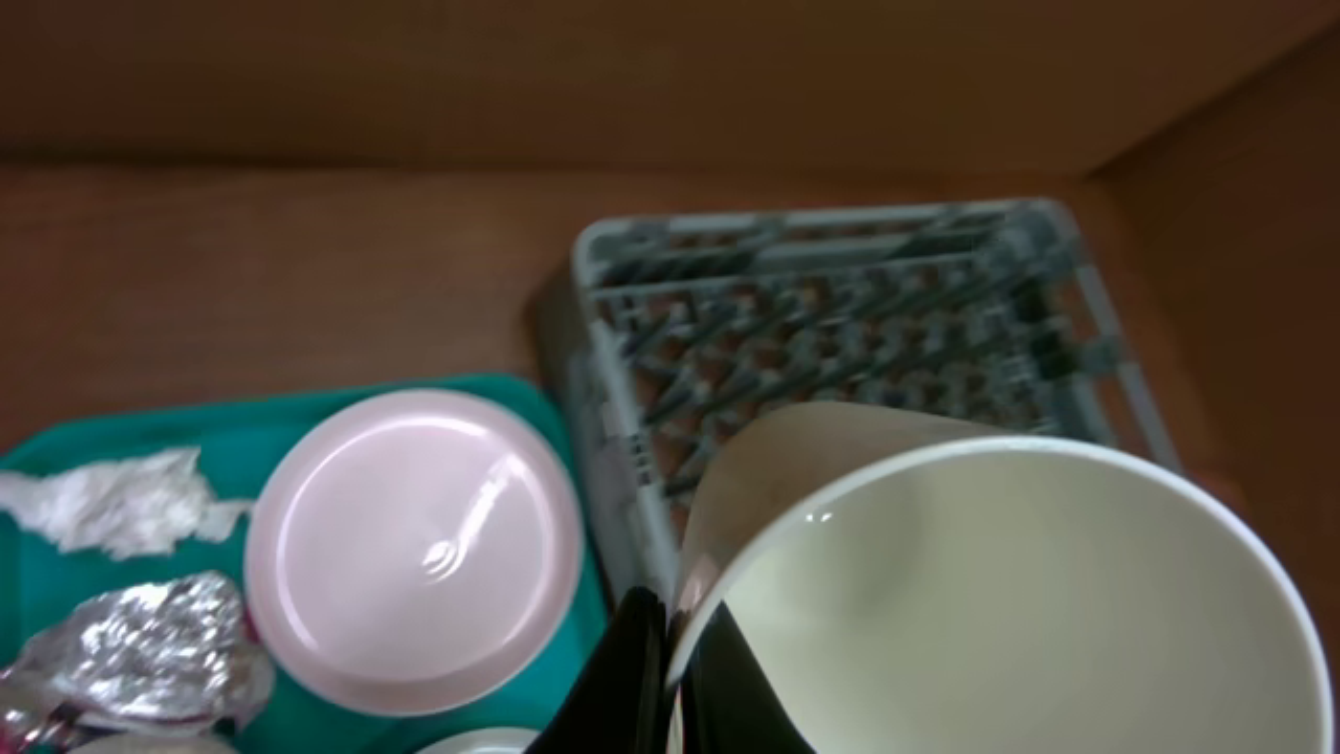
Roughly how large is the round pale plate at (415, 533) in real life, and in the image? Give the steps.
Actual size ≈ 18.5 cm
Edges: (246, 552), (578, 552)
Size in pixels = 578 − 246 = 332 px
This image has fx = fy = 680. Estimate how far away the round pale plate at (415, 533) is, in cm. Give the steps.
Depth = focal length × actual size / size in pixels = 680 × 18.5 / 332 = 37.9 cm
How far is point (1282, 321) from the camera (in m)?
0.72
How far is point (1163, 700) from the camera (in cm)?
9.2
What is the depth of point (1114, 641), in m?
0.10
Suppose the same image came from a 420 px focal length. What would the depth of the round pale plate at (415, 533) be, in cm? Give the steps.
Depth = focal length × actual size / size in pixels = 420 × 18.5 / 332 = 23.4 cm
